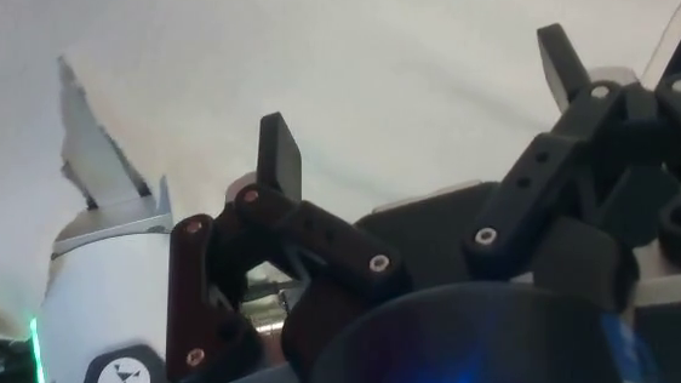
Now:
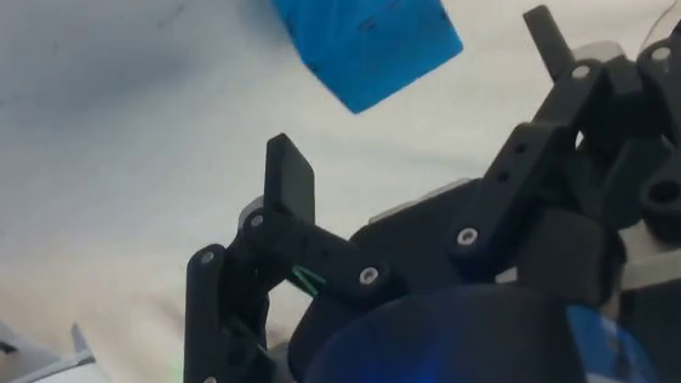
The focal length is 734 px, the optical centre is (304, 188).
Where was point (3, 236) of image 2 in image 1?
[136, 68]
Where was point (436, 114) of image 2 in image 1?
[491, 48]
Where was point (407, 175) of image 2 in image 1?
[454, 110]
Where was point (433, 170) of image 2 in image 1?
[476, 112]
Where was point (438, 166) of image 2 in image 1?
[481, 109]
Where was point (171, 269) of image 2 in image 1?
[244, 154]
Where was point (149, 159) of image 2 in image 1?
[264, 23]
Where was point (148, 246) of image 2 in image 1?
[235, 120]
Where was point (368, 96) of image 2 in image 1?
out of view
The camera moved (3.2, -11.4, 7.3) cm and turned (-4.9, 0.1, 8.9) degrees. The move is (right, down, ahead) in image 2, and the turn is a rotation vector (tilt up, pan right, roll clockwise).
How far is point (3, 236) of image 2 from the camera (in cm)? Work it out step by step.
In image 1: (136, 68)
Lens distortion: small
Corrected for the turn = (136, 68) rotated by (4.9, -0.1, -8.9) degrees = (110, 31)
Parallax in y = 31 − 236 = -205 px
Pixels from centre = 31 − 188 = -157 px
Depth = (focal length × move down − pixels from centre × move ahead) ÷ parallax = (734 × (-11.4) − (-157) × 7.3) ÷ (-205) = (-8367.6 − (-1146.1)) ÷ (-205) = -7221.5 ÷ (-205) = 35.2 cm
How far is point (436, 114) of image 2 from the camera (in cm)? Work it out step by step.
In image 1: (491, 48)
Lens distortion: small
Corrected for the turn = (491, 48) rotated by (4.9, -0.1, -8.9) degrees = (464, -46)
Parallax in y = -46 − 114 = -160 px
Pixels from centre = -46 − 188 = -234 px
Depth = (focal length × move down − pixels from centre × move ahead) ÷ parallax = (734 × (-11.4) − (-234) × 7.3) ÷ (-160) = (-8367.6 − (-1708.2)) ÷ (-160) = -6659.4 ÷ (-160) = 41.6 cm
